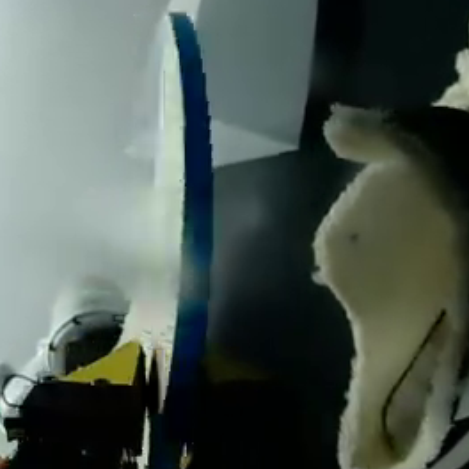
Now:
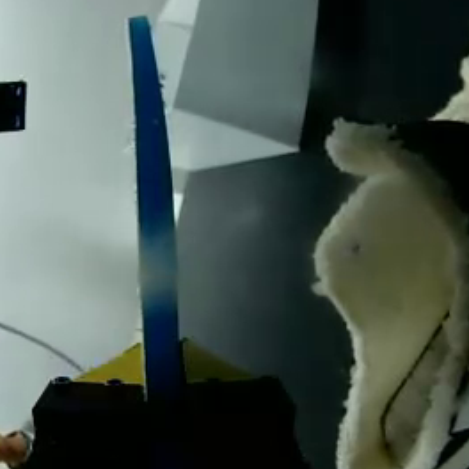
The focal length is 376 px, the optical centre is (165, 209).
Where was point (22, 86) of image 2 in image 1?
moved
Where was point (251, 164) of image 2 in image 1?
[252, 163]
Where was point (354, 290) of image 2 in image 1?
[353, 279]
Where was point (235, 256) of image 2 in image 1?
[236, 256]
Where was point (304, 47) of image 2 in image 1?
[304, 48]
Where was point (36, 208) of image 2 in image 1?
[37, 212]
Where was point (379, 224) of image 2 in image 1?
[377, 213]
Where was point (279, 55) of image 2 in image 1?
[279, 56]
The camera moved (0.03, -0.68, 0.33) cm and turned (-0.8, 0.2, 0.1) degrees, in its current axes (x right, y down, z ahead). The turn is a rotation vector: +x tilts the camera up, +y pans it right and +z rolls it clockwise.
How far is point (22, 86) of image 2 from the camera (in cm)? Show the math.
In image 1: it moved, so can't triangulate
Depth ≈ 14.0 cm
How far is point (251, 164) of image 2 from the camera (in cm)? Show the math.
In image 1: (252, 163)
Lens distortion: small
With the camera's turn undone = (252, 163) rotated by (0.8, -0.2, -0.1) degrees = (251, 158)
Disparity in y = 158 - 164 = -6 px, too small to triangulate
Depth ≈ 48.1 cm
